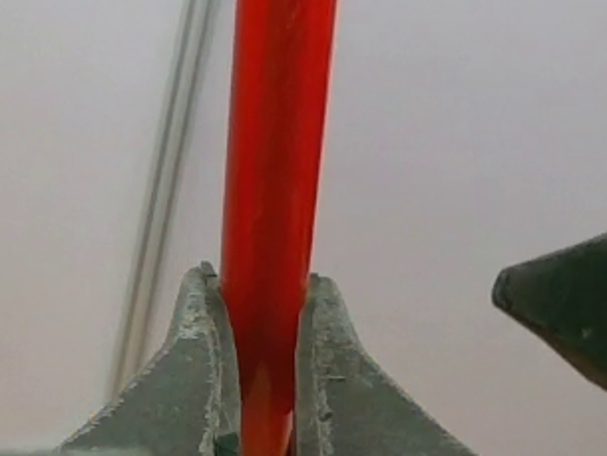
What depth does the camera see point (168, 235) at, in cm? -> 107.8cm
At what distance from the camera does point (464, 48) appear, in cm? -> 87.0cm
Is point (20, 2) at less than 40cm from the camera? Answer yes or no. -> no
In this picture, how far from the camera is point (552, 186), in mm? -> 827mm
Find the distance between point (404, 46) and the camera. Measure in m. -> 0.904m
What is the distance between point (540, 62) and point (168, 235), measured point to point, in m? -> 0.499m
